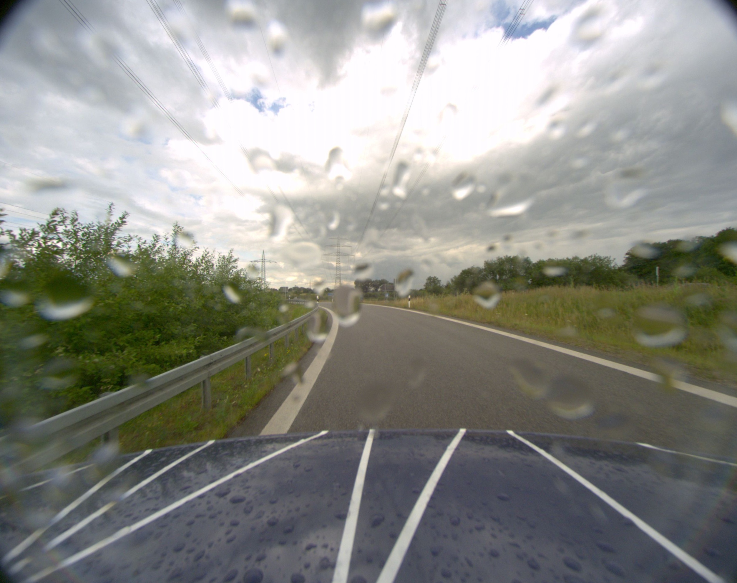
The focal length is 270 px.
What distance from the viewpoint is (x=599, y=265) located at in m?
42.4

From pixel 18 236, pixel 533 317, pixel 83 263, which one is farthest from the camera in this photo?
pixel 533 317

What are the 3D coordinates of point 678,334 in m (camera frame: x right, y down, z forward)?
(8.85, 1.22, 7.45)

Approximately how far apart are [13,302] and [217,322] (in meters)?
3.21

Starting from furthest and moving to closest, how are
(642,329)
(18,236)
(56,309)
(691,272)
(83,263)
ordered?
(691,272) > (642,329) > (83,263) > (18,236) > (56,309)

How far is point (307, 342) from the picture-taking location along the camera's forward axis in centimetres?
874

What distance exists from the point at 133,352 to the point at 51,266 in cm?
168

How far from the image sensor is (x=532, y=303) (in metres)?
14.7

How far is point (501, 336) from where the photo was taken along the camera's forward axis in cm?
839

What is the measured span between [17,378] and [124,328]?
1.04m

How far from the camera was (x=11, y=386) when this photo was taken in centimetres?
325

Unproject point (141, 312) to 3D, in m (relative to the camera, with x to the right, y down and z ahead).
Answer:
(-3.90, 0.37, 4.68)

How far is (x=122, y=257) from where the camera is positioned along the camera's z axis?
19.1 feet

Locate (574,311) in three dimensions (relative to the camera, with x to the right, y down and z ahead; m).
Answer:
(9.32, 0.91, 11.88)

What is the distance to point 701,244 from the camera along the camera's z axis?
64739 mm

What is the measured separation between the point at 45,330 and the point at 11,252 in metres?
2.47

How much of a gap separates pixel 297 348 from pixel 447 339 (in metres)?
4.55

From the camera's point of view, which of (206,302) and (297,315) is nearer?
(206,302)

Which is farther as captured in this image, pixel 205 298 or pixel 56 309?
pixel 205 298

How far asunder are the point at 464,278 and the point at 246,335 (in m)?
54.8

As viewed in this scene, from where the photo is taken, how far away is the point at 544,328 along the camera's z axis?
10836mm

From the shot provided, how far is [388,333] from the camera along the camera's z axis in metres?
10.2

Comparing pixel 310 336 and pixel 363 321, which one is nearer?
pixel 310 336
